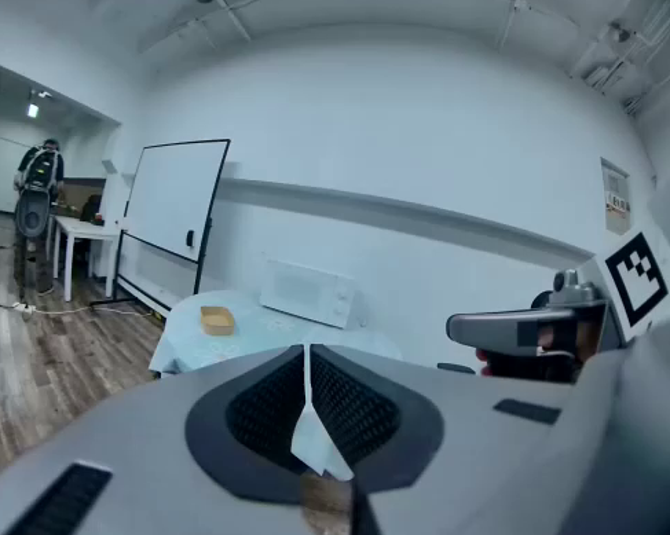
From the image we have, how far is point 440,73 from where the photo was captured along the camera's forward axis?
3.362ft

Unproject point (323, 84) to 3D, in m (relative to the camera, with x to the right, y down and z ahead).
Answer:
(-0.034, -1.310, 1.172)

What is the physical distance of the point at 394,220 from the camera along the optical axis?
1276mm

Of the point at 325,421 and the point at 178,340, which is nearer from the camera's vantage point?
the point at 325,421

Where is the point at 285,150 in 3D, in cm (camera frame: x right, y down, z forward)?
(-31.8, -78.9, 123.7)

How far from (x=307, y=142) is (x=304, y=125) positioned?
140 millimetres

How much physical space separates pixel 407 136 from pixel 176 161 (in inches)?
68.00

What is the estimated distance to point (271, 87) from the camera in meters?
1.242

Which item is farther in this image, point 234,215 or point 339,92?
point 234,215

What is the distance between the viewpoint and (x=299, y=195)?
1377mm

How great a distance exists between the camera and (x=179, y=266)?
1.593 meters

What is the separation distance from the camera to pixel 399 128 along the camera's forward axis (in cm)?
110.7

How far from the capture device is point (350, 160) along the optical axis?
116.8 cm

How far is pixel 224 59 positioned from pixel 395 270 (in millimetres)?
2574

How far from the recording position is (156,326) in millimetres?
1566

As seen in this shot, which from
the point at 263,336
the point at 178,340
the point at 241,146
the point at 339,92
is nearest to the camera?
the point at 178,340

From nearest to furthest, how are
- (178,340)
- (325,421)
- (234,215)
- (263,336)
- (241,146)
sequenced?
1. (325,421)
2. (178,340)
3. (263,336)
4. (241,146)
5. (234,215)

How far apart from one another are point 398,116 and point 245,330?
1.452 metres

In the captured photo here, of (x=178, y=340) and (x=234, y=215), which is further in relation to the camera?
(x=234, y=215)

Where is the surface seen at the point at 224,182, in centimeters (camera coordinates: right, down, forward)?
(-91.2, -71.3, 149.1)

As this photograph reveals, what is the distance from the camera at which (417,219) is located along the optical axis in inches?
49.26

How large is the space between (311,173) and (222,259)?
983mm

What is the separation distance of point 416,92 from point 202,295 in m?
1.784
